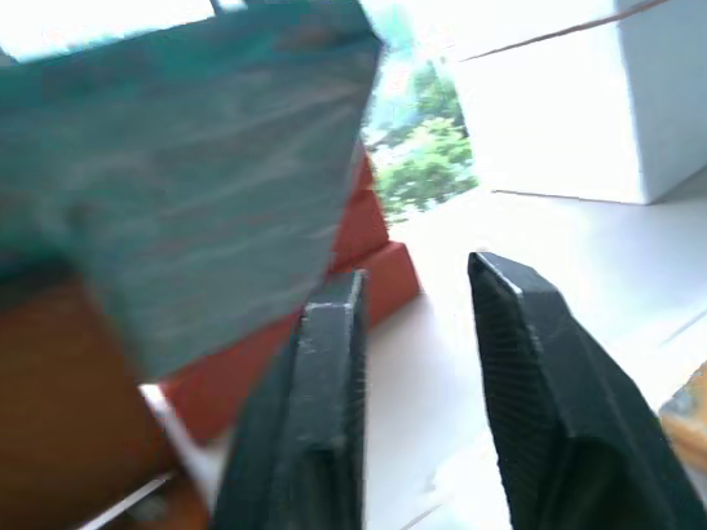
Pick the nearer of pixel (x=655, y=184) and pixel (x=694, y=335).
pixel (x=694, y=335)
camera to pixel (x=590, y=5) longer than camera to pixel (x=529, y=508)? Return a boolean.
true
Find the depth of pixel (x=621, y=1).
~16.2 in
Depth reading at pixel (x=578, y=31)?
~18.0 in
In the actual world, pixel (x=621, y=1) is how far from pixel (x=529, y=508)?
~18.6 in
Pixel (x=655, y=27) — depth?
~16.5 in
